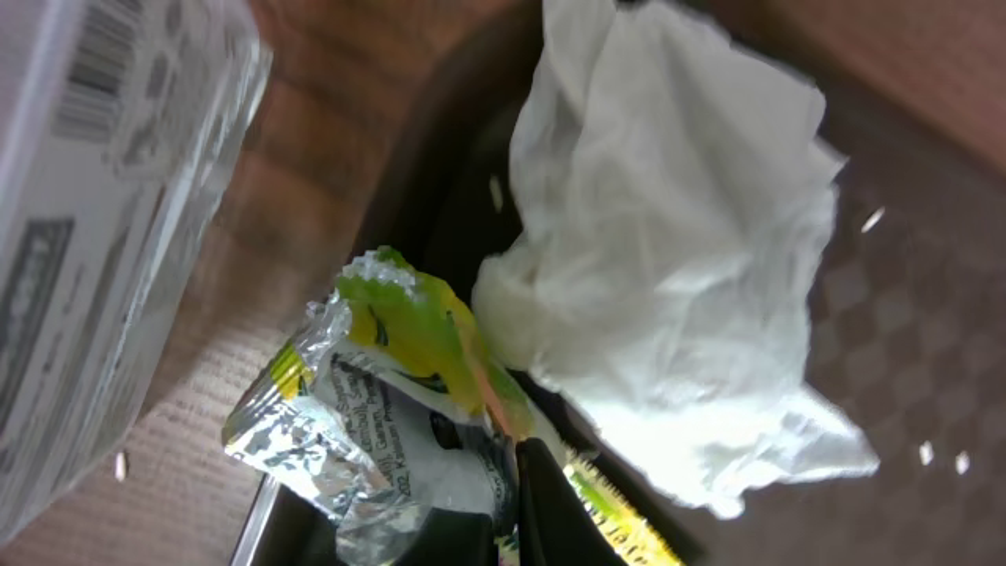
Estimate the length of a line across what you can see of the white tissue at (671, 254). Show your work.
Physical size ≈ 7.0 cm
Opposite edges: (480, 278), (829, 235)
Size in the image = √((829 − 480)² + (278 − 235)²) = 352 px
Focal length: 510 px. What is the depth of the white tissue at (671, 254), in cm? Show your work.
Distance = focal length × physical size ÷ size in the image = 510 × 7.0 ÷ 352 = 10.1 cm
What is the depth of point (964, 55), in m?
0.134
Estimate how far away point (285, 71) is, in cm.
10.9
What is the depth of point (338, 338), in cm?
8.6
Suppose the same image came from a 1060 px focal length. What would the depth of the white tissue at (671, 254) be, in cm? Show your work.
Distance = focal length × physical size ÷ size in the image = 1060 × 7.0 ÷ 352 = 21.1 cm
